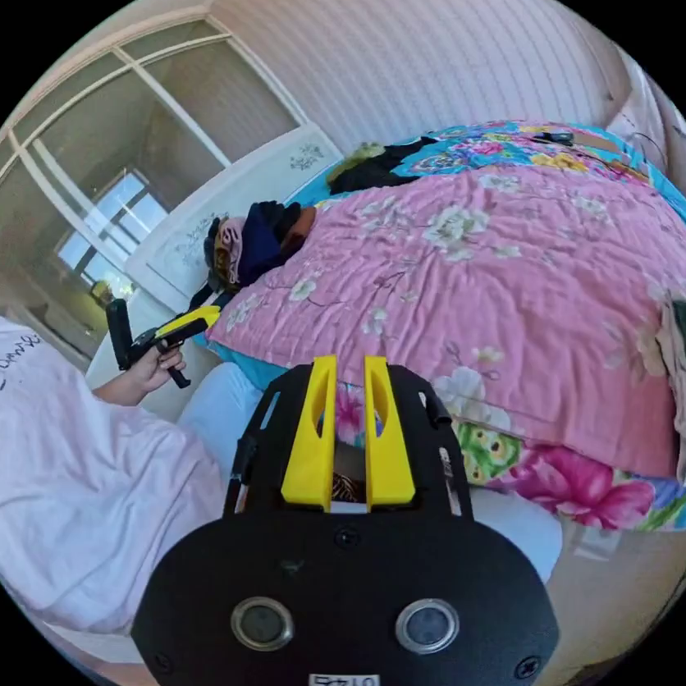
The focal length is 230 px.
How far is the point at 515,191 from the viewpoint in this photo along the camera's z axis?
41.7cm

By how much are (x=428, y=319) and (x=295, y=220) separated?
0.728m

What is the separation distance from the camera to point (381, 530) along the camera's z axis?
4.3cm

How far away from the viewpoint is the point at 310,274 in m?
0.633

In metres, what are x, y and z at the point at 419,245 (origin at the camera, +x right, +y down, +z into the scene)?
(0.173, -0.224, 0.486)

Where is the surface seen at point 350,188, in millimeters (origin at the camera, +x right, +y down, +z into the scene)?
(34, -762, 998)

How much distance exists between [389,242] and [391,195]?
0.305 meters

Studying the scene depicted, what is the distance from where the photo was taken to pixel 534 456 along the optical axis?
0.193 meters

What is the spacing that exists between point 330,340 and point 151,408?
4.967 ft

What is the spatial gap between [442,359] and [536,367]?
0.424 feet

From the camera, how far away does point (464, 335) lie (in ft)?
1.005

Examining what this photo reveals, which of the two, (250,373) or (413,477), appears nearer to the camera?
(413,477)

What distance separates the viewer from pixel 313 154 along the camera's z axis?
4.899 feet

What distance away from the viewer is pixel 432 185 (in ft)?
2.047

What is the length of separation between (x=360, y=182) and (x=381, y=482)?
1.214 m

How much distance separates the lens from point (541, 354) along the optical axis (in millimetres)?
230

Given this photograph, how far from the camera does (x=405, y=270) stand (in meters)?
0.457

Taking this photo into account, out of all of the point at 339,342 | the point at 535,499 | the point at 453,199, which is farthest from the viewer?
the point at 453,199

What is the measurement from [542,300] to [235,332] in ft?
2.542

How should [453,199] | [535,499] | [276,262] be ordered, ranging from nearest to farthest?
[535,499] → [453,199] → [276,262]

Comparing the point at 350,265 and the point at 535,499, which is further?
the point at 350,265

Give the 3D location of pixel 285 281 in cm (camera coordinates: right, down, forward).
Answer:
(-17.9, -19.2, 69.0)

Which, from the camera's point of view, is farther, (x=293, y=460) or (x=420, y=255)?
(x=420, y=255)
